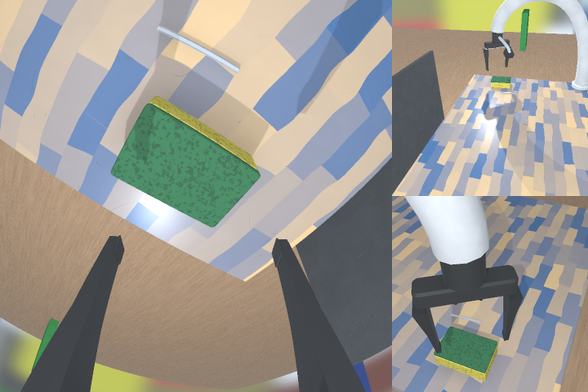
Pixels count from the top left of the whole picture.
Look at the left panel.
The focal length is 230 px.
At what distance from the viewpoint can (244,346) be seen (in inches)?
92.06

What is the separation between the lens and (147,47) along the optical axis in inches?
6.59

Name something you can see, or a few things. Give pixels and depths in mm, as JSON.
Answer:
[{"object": "sponge", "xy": [184, 164], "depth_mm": 185}]

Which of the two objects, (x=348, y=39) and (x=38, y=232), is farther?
(x=38, y=232)

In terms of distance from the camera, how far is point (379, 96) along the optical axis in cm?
17.6

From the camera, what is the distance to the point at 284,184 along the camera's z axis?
0.24m

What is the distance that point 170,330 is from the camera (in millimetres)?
2053

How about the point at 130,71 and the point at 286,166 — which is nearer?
the point at 130,71

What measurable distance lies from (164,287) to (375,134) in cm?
164.7

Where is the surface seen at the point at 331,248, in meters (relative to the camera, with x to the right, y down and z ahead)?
(0.341, 0.130, 0.511)

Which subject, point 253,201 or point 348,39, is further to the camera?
point 253,201

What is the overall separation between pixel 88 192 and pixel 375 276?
540 mm

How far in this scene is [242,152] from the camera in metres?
0.21

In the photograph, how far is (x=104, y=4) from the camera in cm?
14.2

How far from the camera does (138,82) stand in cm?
18.4

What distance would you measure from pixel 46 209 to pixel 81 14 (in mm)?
1374

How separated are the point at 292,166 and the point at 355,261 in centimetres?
37.7

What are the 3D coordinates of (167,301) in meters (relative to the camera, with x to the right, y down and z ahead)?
(-0.224, 0.838, 1.724)
